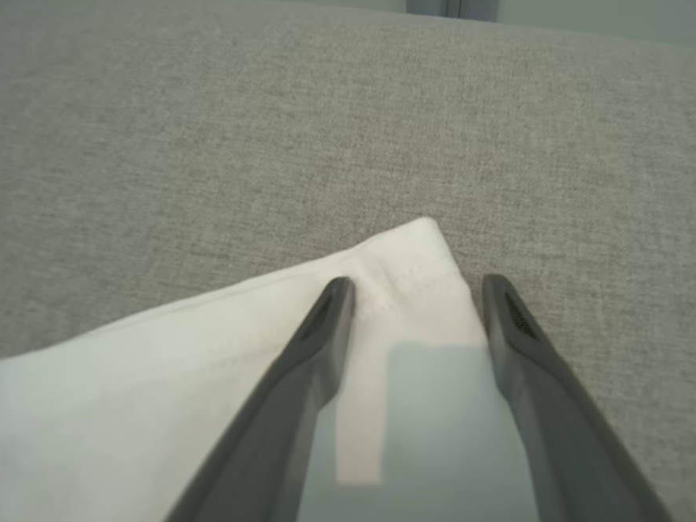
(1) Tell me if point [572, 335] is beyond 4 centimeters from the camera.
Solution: yes
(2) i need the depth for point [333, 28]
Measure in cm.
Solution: about 14.5 centimeters
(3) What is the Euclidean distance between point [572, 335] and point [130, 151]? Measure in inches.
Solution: about 5.5 inches
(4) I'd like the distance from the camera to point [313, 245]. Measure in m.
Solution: about 0.109 meters
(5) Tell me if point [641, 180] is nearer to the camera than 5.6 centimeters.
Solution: no
